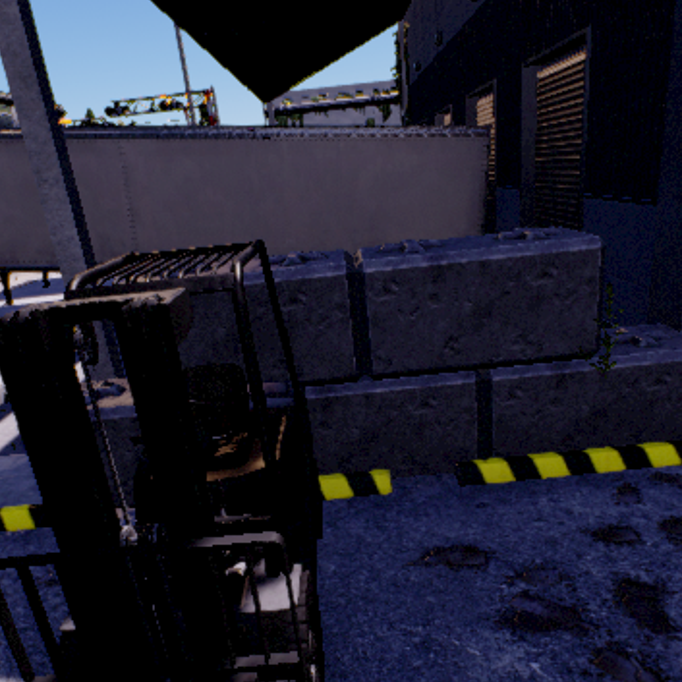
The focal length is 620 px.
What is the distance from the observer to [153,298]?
86.6 inches

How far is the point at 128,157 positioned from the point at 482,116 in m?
8.10

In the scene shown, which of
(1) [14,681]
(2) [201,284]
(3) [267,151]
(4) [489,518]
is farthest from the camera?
(3) [267,151]

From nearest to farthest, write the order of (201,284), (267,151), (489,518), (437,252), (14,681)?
(201,284), (14,681), (489,518), (437,252), (267,151)

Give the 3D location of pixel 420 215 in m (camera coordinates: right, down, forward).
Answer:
(1.74, -2.60, 13.92)

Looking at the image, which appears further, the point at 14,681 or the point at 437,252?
the point at 437,252

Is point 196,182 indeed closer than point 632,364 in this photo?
No

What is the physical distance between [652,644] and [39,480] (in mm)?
3181

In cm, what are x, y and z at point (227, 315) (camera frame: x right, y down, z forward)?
(-91, -17, 507)

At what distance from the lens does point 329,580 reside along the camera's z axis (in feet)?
13.2

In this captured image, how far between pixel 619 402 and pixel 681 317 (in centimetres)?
132

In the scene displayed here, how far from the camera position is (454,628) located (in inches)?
135

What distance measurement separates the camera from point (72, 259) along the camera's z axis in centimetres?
597

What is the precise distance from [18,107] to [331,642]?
5.09 metres

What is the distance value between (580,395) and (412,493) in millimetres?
1681

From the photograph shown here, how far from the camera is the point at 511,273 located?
16.4 ft

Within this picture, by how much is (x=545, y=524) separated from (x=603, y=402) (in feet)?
4.63

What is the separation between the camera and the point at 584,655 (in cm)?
312

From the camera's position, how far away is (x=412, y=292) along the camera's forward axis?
5035 millimetres

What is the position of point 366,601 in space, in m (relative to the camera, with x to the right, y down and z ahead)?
(0.17, 1.68, 3.76)

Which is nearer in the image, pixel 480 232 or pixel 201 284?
pixel 201 284

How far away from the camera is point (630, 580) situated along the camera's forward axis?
369cm

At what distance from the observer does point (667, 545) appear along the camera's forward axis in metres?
3.99
